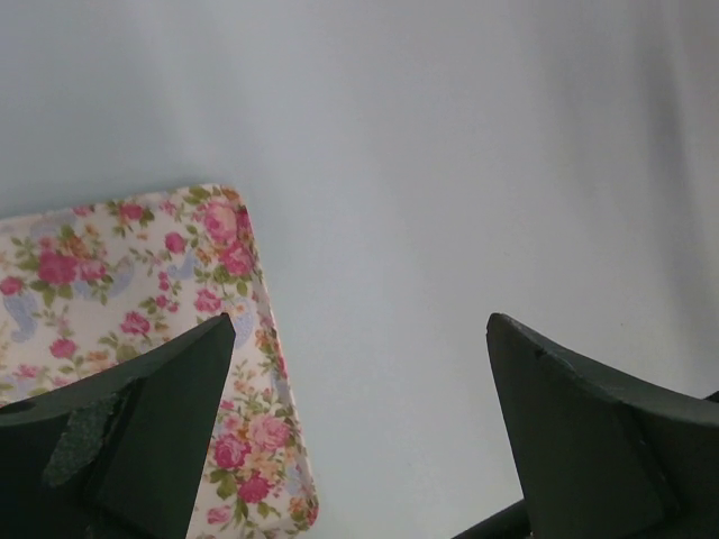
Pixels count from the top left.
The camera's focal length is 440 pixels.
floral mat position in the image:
<124, 281>
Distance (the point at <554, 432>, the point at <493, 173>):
33.8 cm.
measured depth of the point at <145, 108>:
31.3 cm.
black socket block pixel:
No black socket block in this image.
